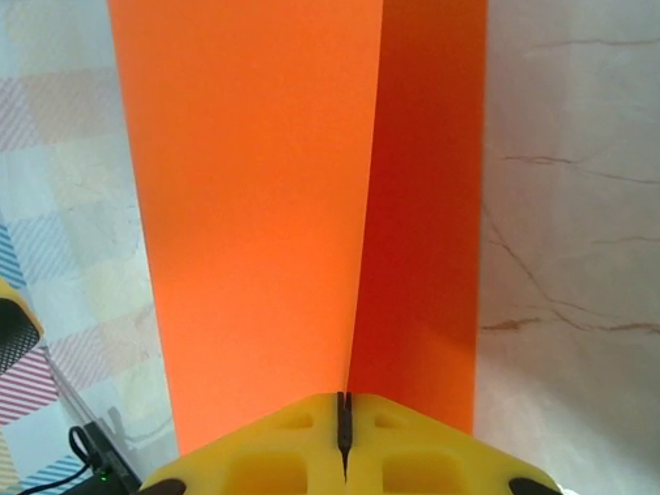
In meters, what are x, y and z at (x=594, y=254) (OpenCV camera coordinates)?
(0.040, 0.001, 0.077)

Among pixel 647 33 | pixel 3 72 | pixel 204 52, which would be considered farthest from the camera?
pixel 3 72

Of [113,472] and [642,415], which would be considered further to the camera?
[113,472]

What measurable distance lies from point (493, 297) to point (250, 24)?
0.072 m

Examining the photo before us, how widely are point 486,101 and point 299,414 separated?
0.192 ft

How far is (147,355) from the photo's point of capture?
0.296 metres

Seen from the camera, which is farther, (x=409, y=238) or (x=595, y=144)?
(x=409, y=238)

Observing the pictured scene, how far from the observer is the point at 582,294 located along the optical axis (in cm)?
8.1

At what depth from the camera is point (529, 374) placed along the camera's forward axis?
0.307 feet

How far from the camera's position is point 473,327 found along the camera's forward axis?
0.100 meters

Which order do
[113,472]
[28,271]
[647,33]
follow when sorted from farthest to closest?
1. [28,271]
2. [113,472]
3. [647,33]

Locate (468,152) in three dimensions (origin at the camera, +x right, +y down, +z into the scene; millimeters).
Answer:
(24, -17, 88)

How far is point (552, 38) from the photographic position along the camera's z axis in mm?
71

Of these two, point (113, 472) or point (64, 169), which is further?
point (113, 472)

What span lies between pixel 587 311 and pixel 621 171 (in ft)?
0.077

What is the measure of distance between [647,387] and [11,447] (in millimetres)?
829

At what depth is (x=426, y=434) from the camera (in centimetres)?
7.4

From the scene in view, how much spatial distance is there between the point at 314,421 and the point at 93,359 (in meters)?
0.405

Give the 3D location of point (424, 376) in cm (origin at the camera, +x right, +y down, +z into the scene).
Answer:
(2.0, 2.8, 11.1)

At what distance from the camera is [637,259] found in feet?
0.237

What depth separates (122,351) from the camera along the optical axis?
339 mm

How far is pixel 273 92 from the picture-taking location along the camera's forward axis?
0.105m
